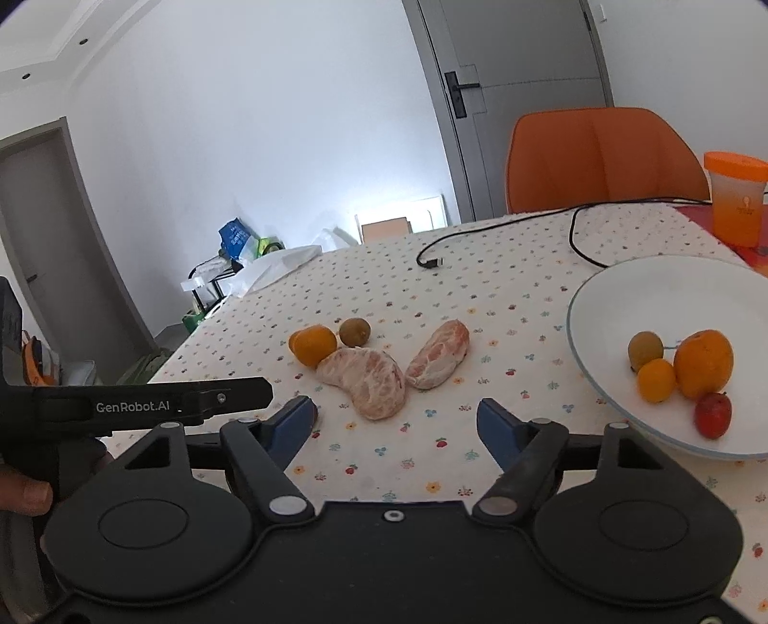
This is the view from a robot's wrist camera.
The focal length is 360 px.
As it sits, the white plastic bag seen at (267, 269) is 3.4 cm tall.
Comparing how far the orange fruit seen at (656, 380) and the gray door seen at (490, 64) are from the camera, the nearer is the orange fruit.
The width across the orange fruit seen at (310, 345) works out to 4.0 cm.
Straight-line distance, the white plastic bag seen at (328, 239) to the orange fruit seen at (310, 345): 151.0 cm.
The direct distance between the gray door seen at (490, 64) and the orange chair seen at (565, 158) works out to 107.7 cm.
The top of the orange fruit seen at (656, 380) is 3.1 cm above the tabletop.
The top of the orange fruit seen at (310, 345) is 3.2 cm above the tabletop.
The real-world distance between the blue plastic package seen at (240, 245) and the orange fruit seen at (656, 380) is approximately 197.4 cm.
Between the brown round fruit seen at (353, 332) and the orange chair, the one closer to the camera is the brown round fruit.
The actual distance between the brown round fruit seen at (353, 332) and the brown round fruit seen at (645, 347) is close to 23.4 cm.
